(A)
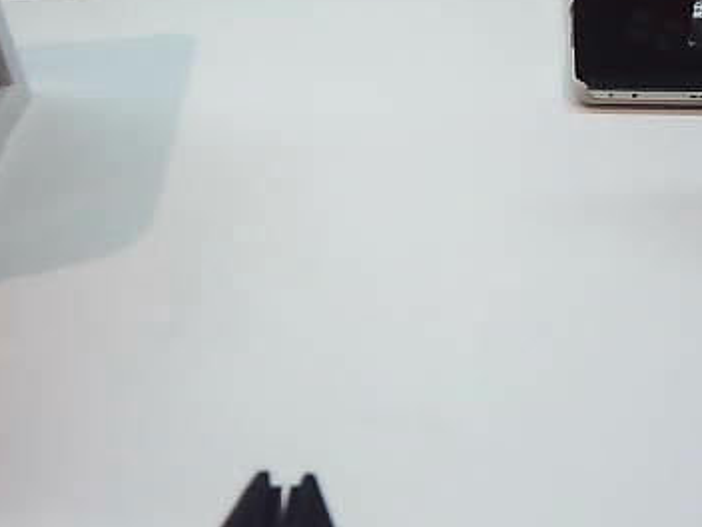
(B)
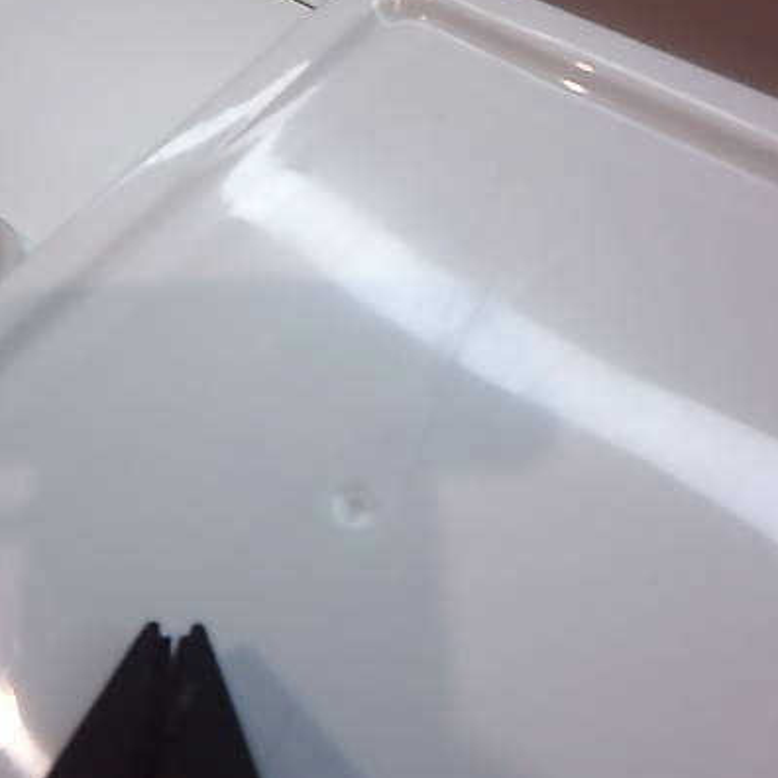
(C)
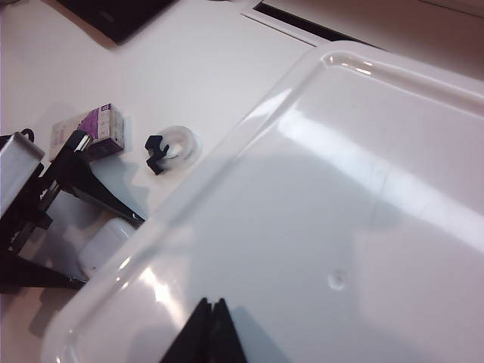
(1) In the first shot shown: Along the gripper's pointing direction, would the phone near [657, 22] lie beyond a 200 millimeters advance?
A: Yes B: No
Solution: A
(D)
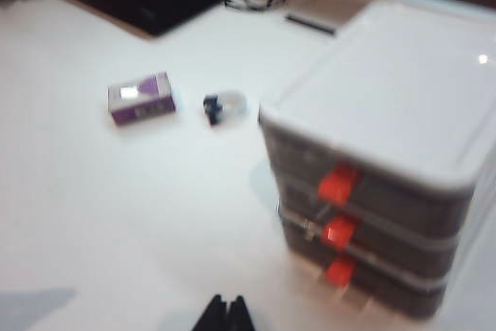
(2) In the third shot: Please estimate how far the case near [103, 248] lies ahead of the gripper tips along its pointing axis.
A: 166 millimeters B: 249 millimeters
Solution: A
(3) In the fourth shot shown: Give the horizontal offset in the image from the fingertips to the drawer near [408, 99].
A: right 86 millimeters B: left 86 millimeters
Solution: A
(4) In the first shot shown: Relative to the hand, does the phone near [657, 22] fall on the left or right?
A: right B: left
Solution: A
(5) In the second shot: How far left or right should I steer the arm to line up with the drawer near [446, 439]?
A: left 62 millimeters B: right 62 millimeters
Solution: B
